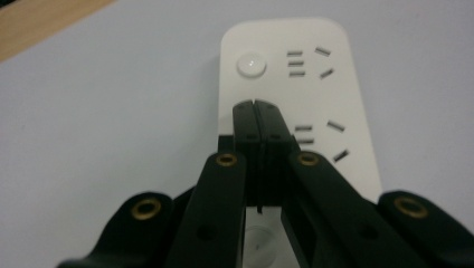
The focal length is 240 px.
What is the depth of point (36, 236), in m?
0.132
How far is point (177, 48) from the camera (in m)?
0.176
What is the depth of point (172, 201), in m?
0.064
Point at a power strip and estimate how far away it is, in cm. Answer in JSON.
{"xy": [286, 64], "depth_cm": 12.6}
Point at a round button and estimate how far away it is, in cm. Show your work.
Pixel: (250, 64)
Opposite edges: (237, 65), (265, 65)
Apparent size = 265 − 237 = 28 px
Physical size ≈ 1.5 cm
Distance = focal length × physical size ÷ apparent size = 240 × 1.5 ÷ 28 = 12.9 cm
